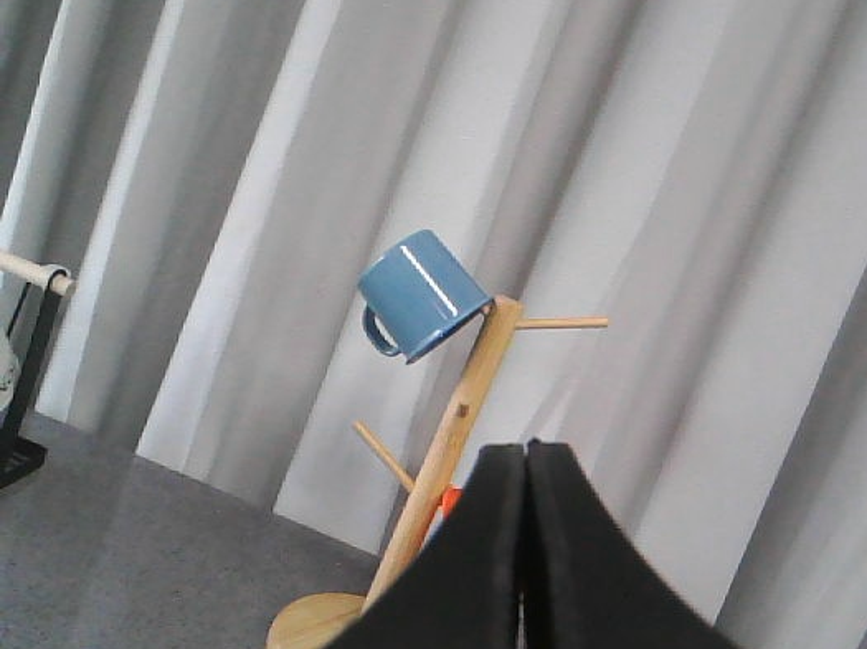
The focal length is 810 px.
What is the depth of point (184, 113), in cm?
70.3
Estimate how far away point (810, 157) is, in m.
0.677
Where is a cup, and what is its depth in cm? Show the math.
Pixel: (420, 293)
Edges: (378, 260), (447, 338)
Apparent span = √((447 − 378)² + (338 − 260)²) = 104 px
True span ≈ 6.8 cm
Depth = focal length × true span ÷ apparent span = 810 × 6.8 ÷ 104 = 53.0 cm
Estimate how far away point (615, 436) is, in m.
0.733
